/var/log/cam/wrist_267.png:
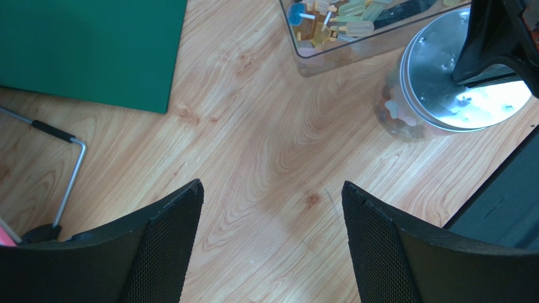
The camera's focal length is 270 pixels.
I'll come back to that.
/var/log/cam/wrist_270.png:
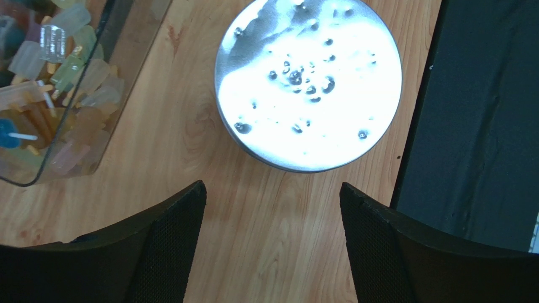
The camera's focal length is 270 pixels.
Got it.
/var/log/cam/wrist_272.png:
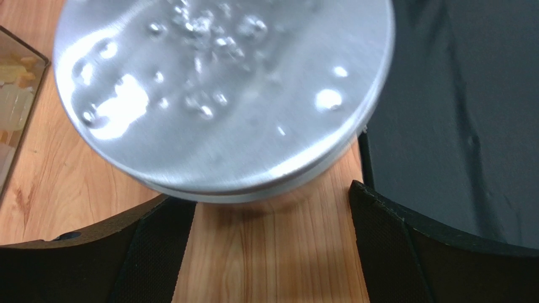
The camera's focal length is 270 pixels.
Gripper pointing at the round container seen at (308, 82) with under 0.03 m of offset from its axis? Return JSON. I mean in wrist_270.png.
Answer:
{"answer": false}
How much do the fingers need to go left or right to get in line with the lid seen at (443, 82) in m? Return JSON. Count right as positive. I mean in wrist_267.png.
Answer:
{"right_m": 0.120}
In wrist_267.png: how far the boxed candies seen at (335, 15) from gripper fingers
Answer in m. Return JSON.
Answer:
{"answer_m": 0.218}
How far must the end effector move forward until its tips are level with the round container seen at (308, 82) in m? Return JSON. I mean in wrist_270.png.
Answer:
{"answer_m": 0.030}
